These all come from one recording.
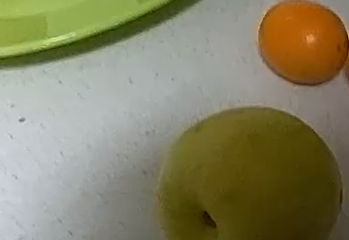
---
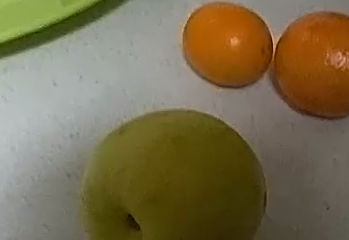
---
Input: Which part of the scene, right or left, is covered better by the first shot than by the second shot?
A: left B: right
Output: A
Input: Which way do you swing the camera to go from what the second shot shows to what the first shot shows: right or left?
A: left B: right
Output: A
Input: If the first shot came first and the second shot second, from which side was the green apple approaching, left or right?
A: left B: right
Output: B
